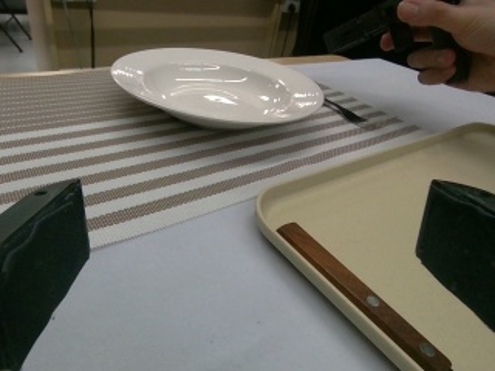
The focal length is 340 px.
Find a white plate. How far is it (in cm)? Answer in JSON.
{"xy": [221, 88], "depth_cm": 39.7}
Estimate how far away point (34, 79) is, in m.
0.372
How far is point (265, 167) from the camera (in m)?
0.275
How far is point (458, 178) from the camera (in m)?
0.298
